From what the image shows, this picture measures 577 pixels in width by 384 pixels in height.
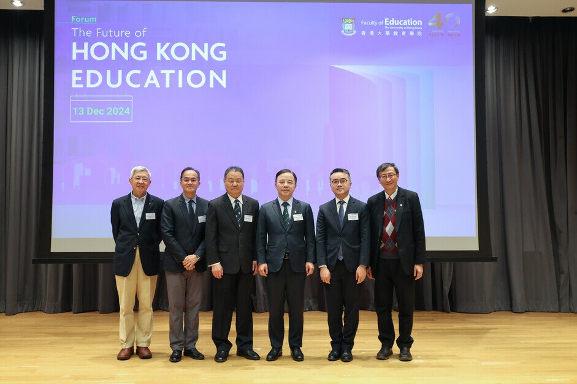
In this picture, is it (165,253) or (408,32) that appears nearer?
(165,253)

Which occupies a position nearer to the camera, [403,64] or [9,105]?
[403,64]

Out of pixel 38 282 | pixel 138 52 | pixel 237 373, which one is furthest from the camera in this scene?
pixel 38 282

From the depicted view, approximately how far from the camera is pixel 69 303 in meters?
5.01

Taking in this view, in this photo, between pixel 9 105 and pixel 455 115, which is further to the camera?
pixel 9 105

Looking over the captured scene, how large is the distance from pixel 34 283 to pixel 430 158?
451 cm

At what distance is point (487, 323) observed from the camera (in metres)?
4.46

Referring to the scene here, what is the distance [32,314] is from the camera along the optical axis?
4.84 meters

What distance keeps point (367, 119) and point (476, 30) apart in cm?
133

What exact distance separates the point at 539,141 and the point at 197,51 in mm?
3959

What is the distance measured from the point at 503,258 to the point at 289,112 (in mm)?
3101

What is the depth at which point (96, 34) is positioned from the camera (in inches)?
156

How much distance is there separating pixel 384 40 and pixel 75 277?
410 cm

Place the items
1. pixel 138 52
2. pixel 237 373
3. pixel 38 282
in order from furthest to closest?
pixel 38 282 → pixel 138 52 → pixel 237 373

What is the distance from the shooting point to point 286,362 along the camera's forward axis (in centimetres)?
312

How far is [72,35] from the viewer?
396 centimetres

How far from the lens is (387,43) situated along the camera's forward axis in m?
4.07

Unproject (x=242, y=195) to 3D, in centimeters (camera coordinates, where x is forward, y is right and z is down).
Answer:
(328, -34, 3)

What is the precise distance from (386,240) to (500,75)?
125 inches

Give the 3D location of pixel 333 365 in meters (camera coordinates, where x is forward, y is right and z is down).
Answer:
(3.07, 0.31, 1.22)

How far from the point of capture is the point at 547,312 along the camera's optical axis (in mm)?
5008

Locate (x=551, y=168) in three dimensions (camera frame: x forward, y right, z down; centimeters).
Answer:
(514, 308, -27)

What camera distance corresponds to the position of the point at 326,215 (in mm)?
3193
